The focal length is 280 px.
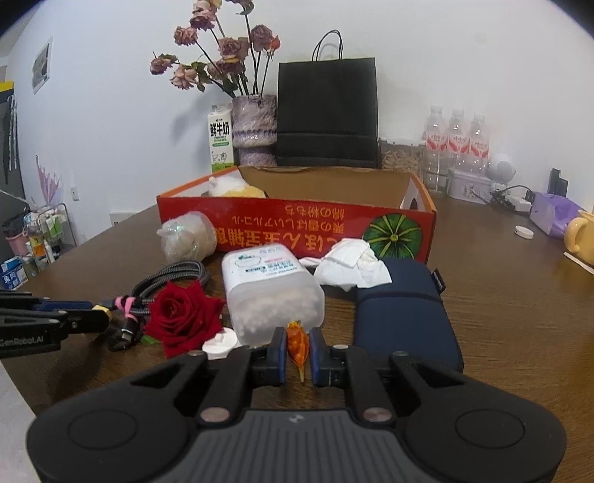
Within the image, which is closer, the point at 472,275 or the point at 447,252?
the point at 472,275

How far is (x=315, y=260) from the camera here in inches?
10.93

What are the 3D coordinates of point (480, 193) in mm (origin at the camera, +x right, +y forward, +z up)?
(435, 539, 177)

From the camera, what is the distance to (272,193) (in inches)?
20.25

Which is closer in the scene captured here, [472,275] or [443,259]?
[472,275]

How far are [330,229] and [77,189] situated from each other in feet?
5.520

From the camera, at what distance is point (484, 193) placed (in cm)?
53.5

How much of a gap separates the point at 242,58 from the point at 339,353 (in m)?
0.699

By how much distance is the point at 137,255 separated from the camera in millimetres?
343

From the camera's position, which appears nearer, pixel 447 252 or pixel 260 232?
pixel 260 232

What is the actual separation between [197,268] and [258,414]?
23.3 cm

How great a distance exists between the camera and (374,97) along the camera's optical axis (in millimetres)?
540

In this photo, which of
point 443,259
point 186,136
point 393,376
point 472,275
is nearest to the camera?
point 393,376

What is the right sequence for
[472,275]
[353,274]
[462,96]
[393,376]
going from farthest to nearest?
[462,96], [472,275], [353,274], [393,376]

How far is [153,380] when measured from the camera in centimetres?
7.0

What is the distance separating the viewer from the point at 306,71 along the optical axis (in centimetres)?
56.5

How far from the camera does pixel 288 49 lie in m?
0.623

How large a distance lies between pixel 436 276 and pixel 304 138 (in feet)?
1.817

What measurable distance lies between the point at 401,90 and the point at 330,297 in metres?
0.666

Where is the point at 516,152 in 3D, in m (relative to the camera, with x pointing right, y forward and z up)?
(0.623, 0.550, 0.328)

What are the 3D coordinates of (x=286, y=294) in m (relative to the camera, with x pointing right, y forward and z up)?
(-0.008, 0.186, -0.018)

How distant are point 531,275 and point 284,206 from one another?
325 millimetres

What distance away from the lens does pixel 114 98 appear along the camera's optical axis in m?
0.856
